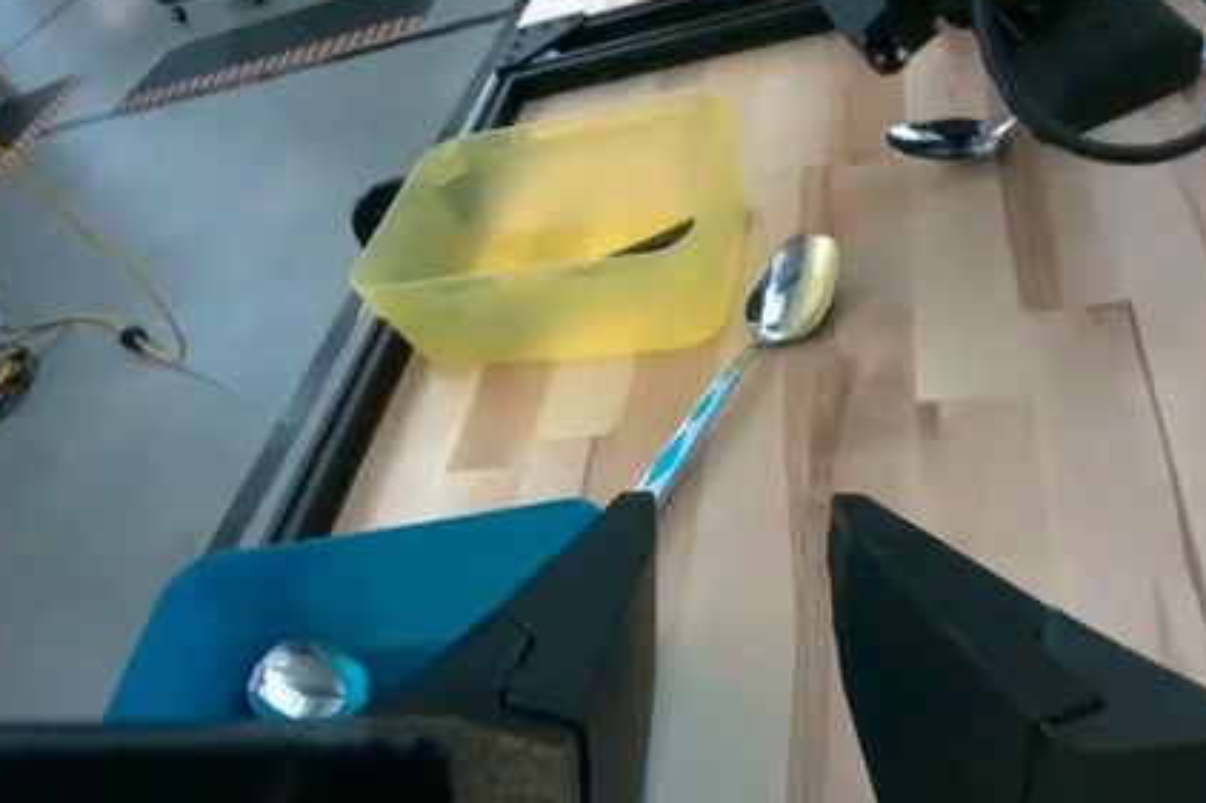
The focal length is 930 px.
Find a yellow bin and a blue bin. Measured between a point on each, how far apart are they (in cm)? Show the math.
Yellow bin: at (490, 275), depth ~ 42.9 cm
Blue bin: at (381, 592), depth ~ 35.7 cm
Offset across the image ~ 13.3 cm
Depth offset = 42.9 - 35.7 = 7.2 cm
Total distance = sqrt(offset across the image**2 + depth offset**2) = sqrt(13.3**2 + 7.2**2) = 15.1 cm
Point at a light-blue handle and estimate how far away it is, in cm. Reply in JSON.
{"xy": [673, 458], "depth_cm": 38.3}
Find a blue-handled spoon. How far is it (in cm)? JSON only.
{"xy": [795, 290], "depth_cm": 42.0}
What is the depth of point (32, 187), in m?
3.314
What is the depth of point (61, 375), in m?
2.394
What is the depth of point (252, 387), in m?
2.078
